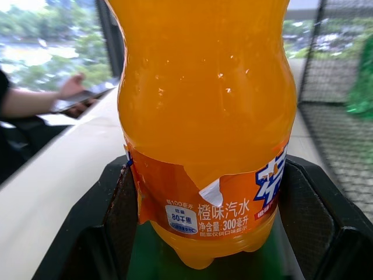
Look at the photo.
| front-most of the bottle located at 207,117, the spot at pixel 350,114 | the bottle located at 207,117 |
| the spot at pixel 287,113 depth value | 6.6 centimeters |
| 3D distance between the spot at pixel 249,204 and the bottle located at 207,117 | 3.2 centimeters |
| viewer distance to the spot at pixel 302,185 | 7.1 centimeters |
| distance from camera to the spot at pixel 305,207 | 6.8 centimeters |
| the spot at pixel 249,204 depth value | 7.2 centimeters |
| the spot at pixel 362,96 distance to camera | 31.9 centimeters |
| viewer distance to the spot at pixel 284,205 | 8.1 centimeters |
